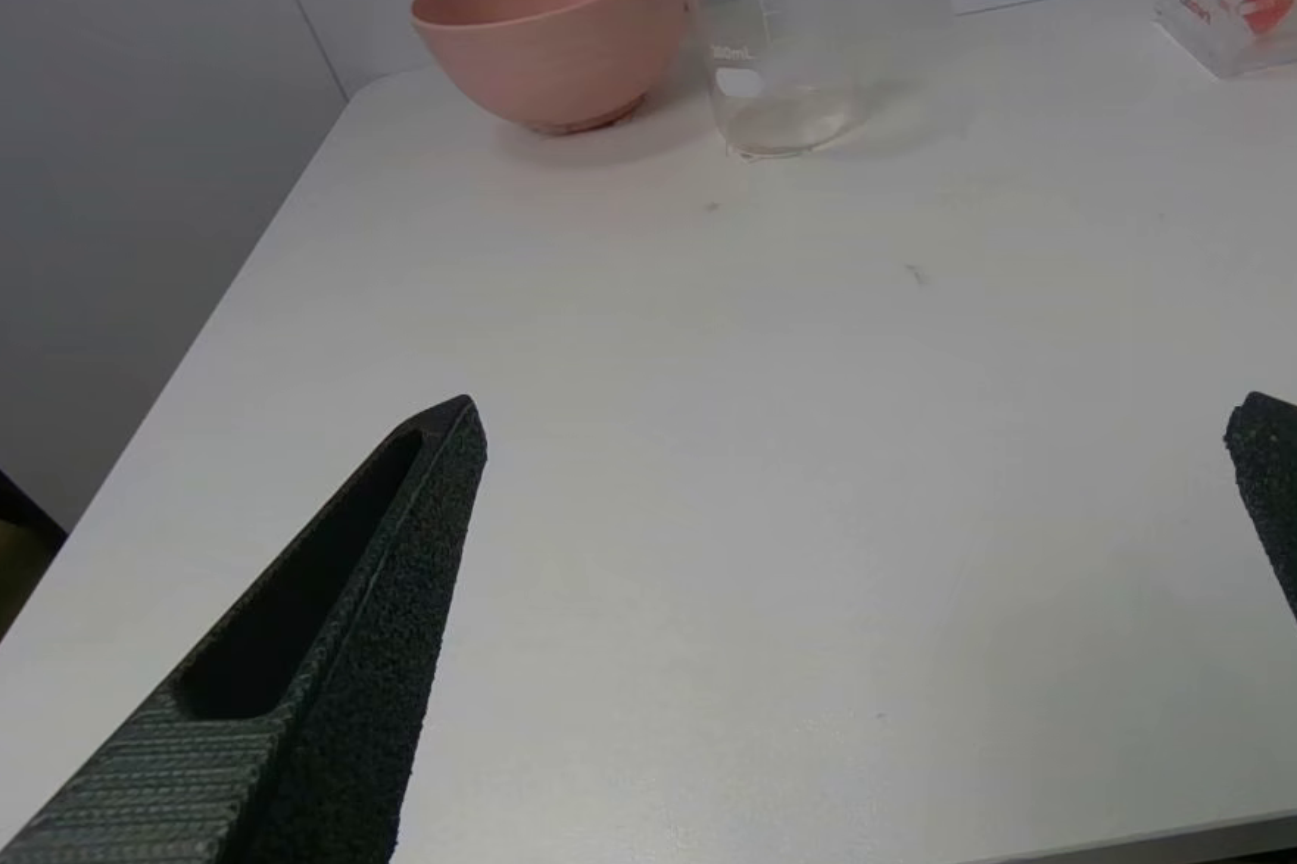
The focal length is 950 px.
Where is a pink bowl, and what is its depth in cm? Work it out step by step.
Location: (551, 21)
Endpoints: (442, 65), (686, 4)
Size in pixels = √((686 − 442)² + (65 − 4)²) = 252 px
Physical size ≈ 12.7 cm
Depth = focal length × physical size ÷ size in pixels = 950 × 12.7 ÷ 252 = 47.9 cm
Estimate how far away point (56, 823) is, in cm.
6.4
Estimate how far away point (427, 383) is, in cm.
37.2
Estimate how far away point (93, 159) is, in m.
0.661
